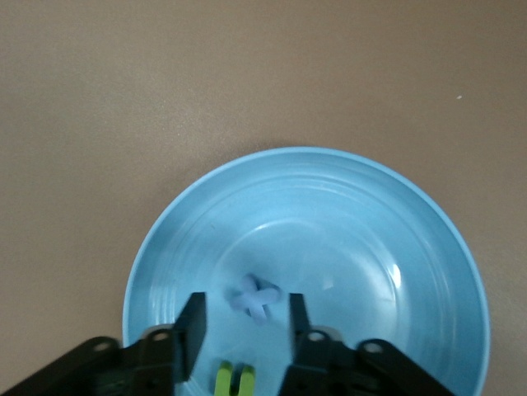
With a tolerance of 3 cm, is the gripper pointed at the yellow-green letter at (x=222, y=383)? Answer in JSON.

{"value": false}

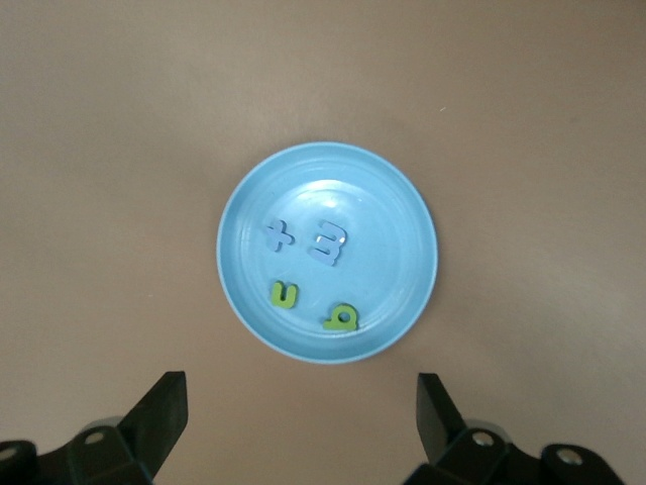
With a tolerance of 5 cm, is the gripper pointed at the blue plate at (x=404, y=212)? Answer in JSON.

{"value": false}

